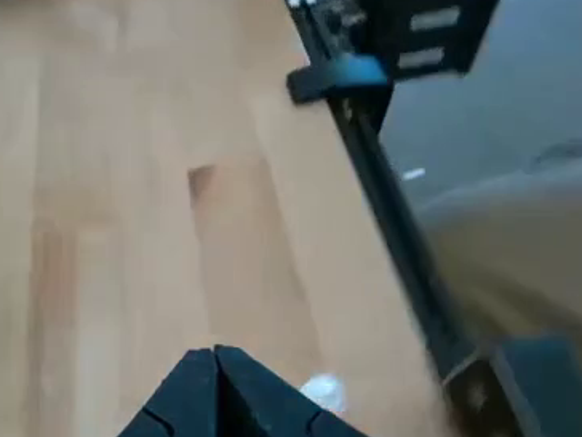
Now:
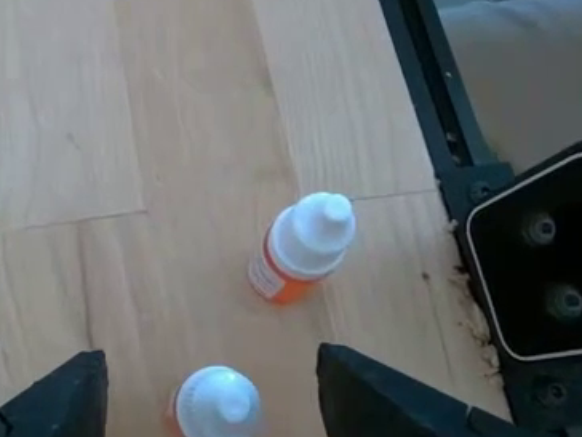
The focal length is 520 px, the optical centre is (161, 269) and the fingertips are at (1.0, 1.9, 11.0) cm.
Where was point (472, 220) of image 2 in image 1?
[447, 384]
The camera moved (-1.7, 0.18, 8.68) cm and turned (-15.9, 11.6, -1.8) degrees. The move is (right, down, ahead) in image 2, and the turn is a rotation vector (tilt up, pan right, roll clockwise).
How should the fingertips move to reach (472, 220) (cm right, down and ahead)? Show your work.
Match in image 1: (447, 384)
Lens distortion: small
Corrected for the turn = (447, 384) rotated by (15.9, -11.6, 1.8) degrees = (316, 241)
Parallax in x = 316 − 472 = -156 px
Pixels from centre = 316 − 161 = 155 px
Depth = (focal length × move right − pixels from centre × move ahead) ÷ parallax = (520 × (-1.7) − 155 × 8.68) ÷ (-156) = (-884 − 1345.4) ÷ (-156) = -2229.4 ÷ (-156) = 14.3 cm
Right of the camera ≈ 8.7 cm
Down from the camera ≈ -1.4 cm
Offset = (right, down, depth) − fingertips = (8.7, -1.4, 14.3) − (1.0, 1.9, 11.0) = (7.7, -3.3, 3.3) cm
Between the fingers? no
